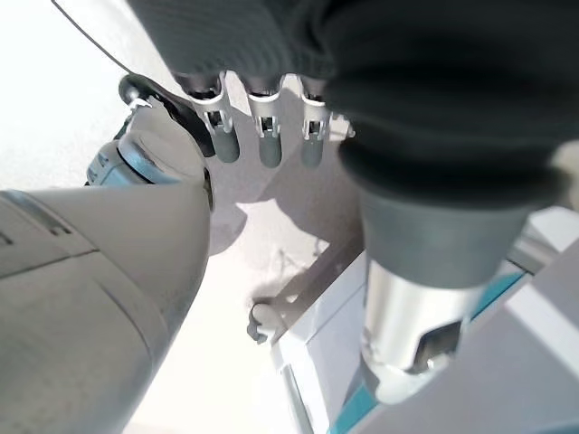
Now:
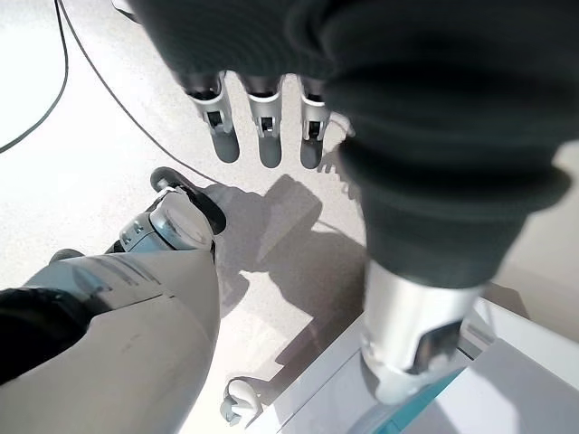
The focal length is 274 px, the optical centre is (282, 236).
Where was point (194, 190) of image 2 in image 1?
[174, 102]
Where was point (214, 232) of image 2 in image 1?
[206, 155]
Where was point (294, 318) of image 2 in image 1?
[310, 243]
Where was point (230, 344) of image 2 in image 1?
[248, 272]
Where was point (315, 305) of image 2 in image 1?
[332, 228]
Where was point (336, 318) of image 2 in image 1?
[354, 237]
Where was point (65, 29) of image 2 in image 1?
out of view
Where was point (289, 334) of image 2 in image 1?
[307, 258]
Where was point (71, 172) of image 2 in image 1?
[31, 95]
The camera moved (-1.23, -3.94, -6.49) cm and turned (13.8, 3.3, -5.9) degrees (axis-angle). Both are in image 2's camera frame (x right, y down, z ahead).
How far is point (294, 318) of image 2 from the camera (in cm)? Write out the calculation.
Match in image 1: (310, 243)
Lens distortion: small
Without the rotation = (310, 243) rotated by (-13.8, -3.3, 5.9) degrees = (290, 313)
Parallax in y = 313 - 318 = -5 px, too small to triangulate
Depth ≈ 80.4 cm
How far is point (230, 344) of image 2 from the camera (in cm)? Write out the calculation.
Match in image 1: (248, 272)
Lens distortion: small
Without the rotation = (248, 272) rotated by (-13.8, -3.3, 5.9) degrees = (222, 338)
Parallax in x = 222 - 230 = -8 px, too small to triangulate
Depth ≈ 79.7 cm
